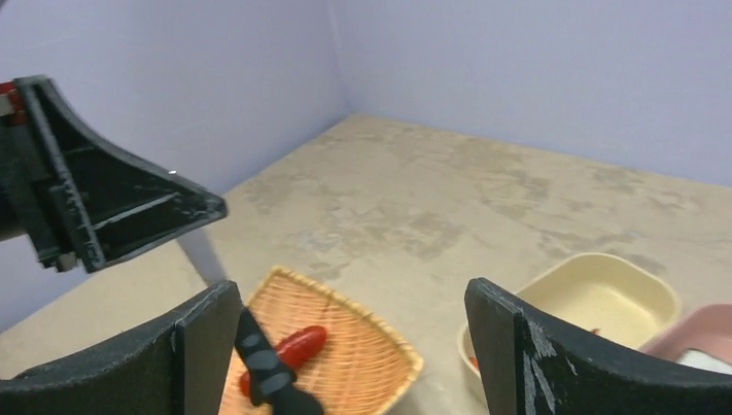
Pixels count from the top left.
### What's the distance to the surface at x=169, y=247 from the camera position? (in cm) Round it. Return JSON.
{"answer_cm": 64}

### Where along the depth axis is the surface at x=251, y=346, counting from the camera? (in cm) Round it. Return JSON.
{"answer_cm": 32}

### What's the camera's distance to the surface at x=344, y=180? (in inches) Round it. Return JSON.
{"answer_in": 28}

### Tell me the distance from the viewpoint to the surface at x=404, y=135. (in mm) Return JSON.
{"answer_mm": 804}

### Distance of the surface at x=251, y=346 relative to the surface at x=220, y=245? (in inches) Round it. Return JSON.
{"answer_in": 13}

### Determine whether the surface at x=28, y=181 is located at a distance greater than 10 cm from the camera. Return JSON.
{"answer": true}

